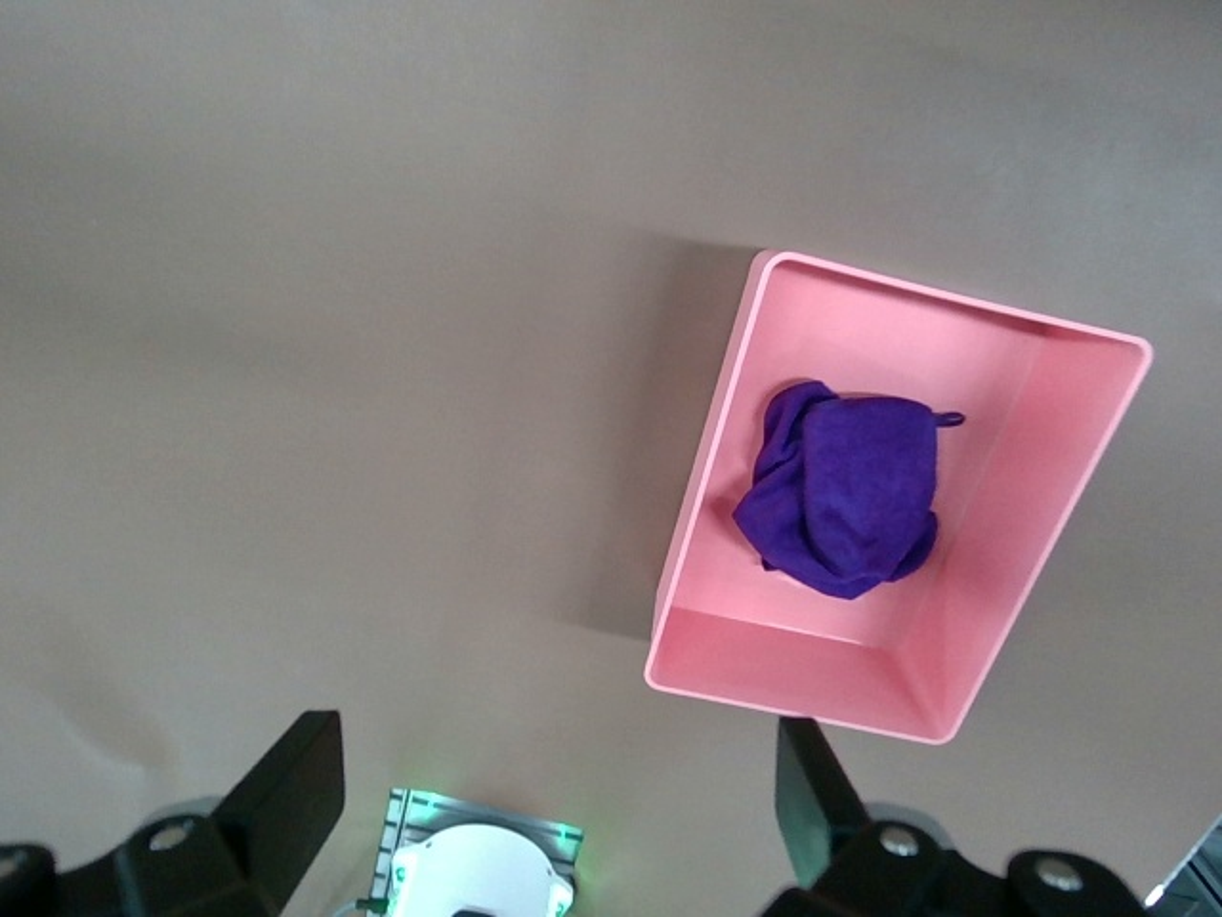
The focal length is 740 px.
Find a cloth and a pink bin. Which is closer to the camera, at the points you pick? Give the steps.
Cloth: at (833, 514), depth ≈ 54.8 cm
Pink bin: at (892, 660), depth ≈ 63.6 cm
Depths: 54.8 < 63.6
Closer: cloth
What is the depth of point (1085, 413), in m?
0.482
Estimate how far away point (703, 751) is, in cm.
69.7
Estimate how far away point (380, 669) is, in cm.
67.1
